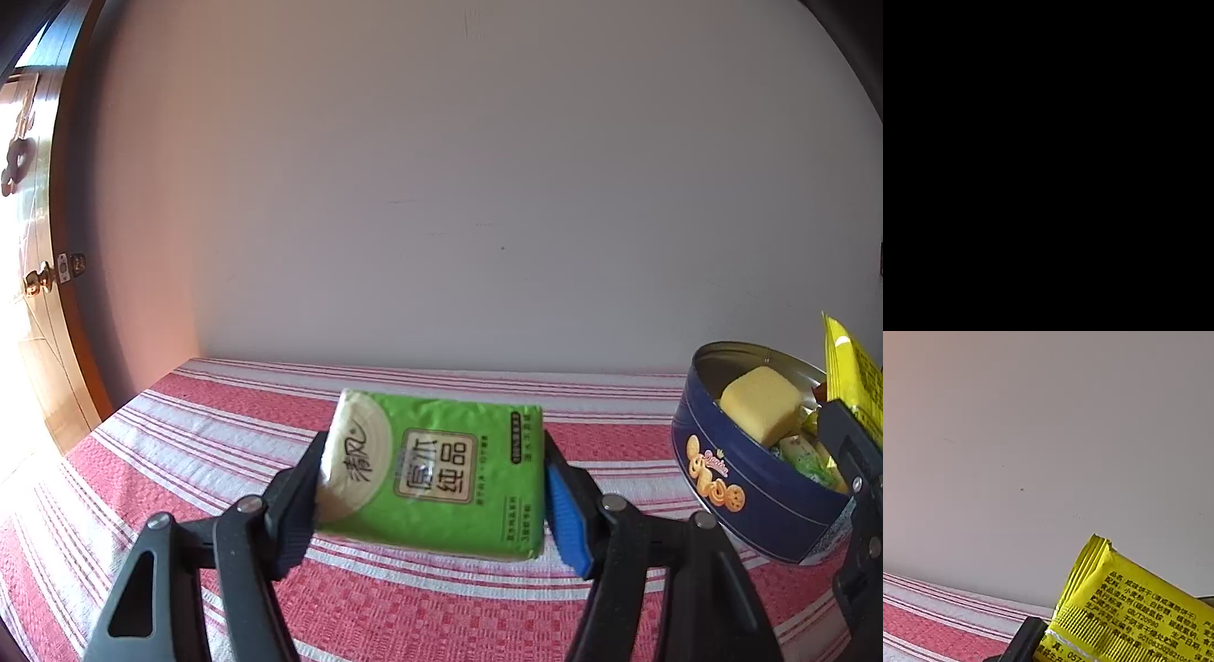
[request] how far away is the yellow snack packet seen at (1153, 657) from the camera in this shot
Measure in metres.
[reply] Roughly 0.091 meters.
[request] Judging by depth only, is point (1126, 514) nearer to the viewer than point (948, 499)?
[reply] yes
[request] Camera-to-point (1146, 596) range (metres)?
[reply] Close to 0.104 meters.
[request] Is point (947, 461) less than 0.2 meters out from the lens?
[reply] no
[request] Find the distance between the yellow snack packet seen at (1153, 657) and point (1126, 514). Measure in metres.
[reply] Approximately 0.321 meters.
